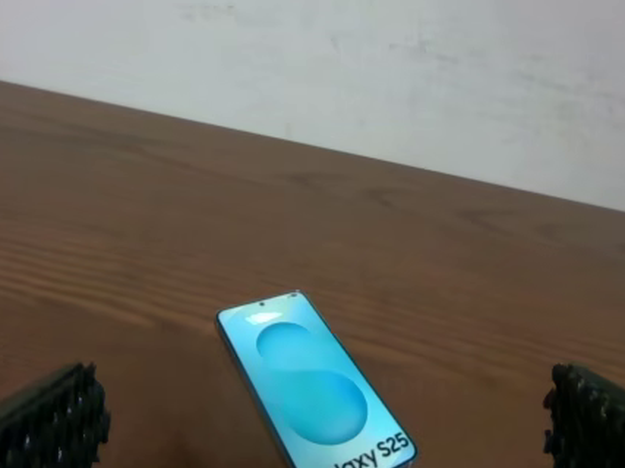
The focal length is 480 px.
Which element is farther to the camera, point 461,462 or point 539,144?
point 539,144

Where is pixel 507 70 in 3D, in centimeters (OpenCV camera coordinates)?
(23.3, -19.5, 55.1)

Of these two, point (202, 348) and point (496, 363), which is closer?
point (202, 348)

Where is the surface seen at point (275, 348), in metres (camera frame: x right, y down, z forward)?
(-0.023, 0.074, 0.309)

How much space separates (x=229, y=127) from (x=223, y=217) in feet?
0.705

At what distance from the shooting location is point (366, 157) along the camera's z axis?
617 millimetres

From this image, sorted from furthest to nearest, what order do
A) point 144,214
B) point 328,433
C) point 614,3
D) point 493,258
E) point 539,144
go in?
point 539,144 > point 614,3 > point 493,258 > point 144,214 > point 328,433

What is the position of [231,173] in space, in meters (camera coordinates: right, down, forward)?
(-0.086, -0.065, 0.514)

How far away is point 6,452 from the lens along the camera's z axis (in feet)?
0.240

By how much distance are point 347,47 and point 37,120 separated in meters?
0.357

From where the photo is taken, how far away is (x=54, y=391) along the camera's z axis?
0.085m

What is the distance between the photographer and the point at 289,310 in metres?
0.339

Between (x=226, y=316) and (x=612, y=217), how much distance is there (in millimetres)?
539

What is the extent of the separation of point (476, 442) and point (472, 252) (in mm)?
219

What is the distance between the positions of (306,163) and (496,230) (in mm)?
231

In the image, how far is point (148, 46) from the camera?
22.38 inches

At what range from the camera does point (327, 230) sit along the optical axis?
45.2cm

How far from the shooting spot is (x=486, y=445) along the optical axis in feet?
0.934

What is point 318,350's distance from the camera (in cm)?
31.4

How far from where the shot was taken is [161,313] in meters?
0.328

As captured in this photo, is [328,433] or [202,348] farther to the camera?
[202,348]

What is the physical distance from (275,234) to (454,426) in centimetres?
22.0

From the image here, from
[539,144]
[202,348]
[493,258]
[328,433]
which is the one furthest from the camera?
[539,144]
